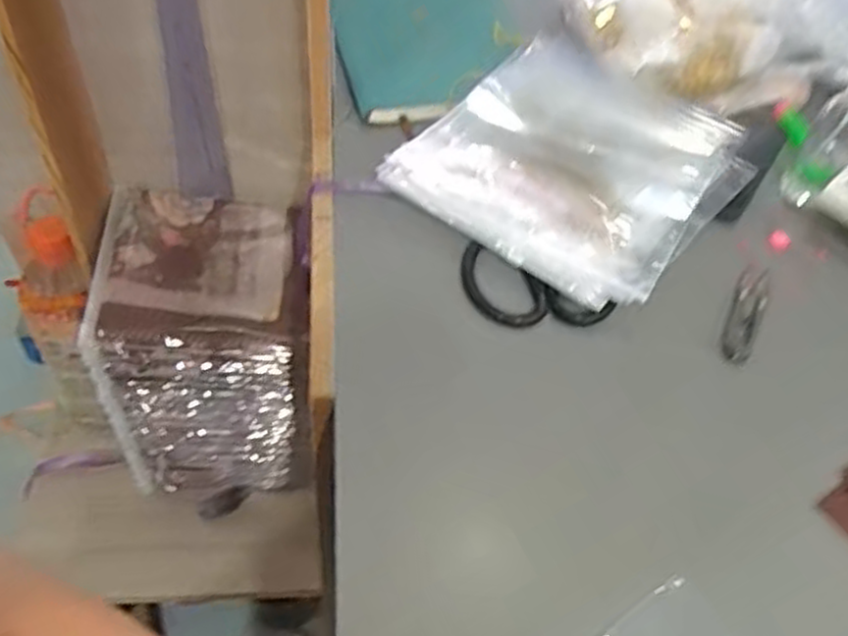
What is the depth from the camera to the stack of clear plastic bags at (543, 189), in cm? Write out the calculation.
Edge pixels: (378, 177), (753, 168)
Real span parallel to the image plane ≈ 30.8 cm
Apparent span = sqrt((753 - 378)^2 + (177 - 168)^2) = 375 px
Focal length ≈ 780 px
Distance = focal length * real span / apparent span = 780 * 30.8 / 375 = 64.1 cm
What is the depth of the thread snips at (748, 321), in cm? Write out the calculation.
Edge pixels: (763, 269), (735, 365)
Real span parallel to the image plane ≈ 7.4 cm
Apparent span = sqrt((763 - 735)^2 + (365 - 269)^2) = 100 px
Distance = focal length * real span / apparent span = 780 * 7.4 / 100 = 57.7 cm
